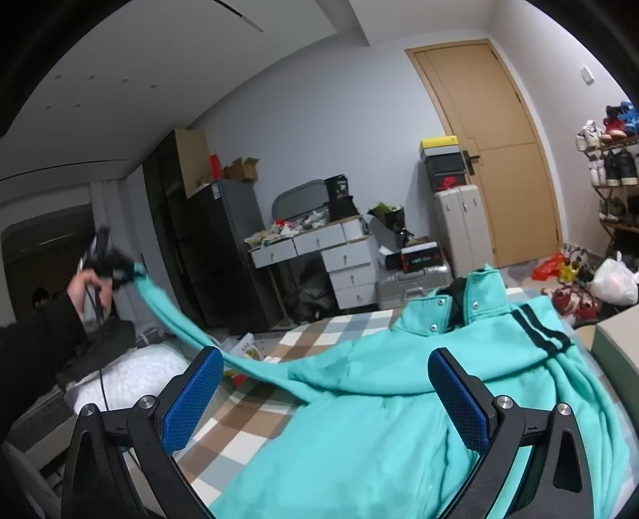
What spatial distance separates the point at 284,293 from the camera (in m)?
2.112

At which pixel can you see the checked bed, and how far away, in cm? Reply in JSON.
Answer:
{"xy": [255, 415], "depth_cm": 35.1}

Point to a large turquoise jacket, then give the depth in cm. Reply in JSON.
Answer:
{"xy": [359, 430], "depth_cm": 24.0}

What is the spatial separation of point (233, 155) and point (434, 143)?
6.130ft

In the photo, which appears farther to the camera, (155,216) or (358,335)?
(155,216)

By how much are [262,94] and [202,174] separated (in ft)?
3.366

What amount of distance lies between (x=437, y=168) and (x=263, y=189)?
1.501 metres

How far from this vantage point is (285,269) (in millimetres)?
2146

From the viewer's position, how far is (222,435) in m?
0.310

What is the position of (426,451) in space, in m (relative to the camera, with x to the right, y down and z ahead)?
(0.095, 0.165, 0.181)

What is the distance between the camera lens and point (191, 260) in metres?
2.133

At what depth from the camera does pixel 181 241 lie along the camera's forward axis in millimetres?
2139

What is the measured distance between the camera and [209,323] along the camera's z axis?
2240mm

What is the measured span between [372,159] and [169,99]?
2033 millimetres

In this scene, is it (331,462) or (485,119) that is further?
(485,119)

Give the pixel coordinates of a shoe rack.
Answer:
[615,168]

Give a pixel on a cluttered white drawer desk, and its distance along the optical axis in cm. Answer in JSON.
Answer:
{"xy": [331, 255], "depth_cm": 161.9}

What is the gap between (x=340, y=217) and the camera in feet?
5.242

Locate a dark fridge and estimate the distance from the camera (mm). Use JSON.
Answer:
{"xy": [224, 248], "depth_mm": 1871}

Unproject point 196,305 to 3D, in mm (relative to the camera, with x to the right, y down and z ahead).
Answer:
(-1367, 269, 2327)

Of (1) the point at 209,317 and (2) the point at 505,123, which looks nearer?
(2) the point at 505,123

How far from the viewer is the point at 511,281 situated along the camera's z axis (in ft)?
4.420

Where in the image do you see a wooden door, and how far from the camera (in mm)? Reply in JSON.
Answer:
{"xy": [499, 151], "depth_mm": 1384}
